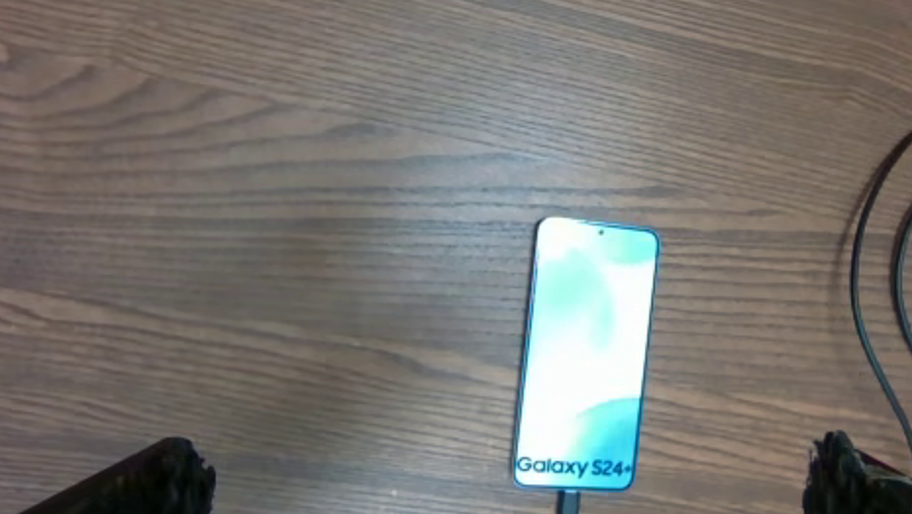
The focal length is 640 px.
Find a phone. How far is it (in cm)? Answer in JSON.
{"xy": [595, 267], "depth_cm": 37.7}
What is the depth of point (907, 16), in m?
0.43
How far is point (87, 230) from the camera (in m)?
0.33
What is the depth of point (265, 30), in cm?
34.9
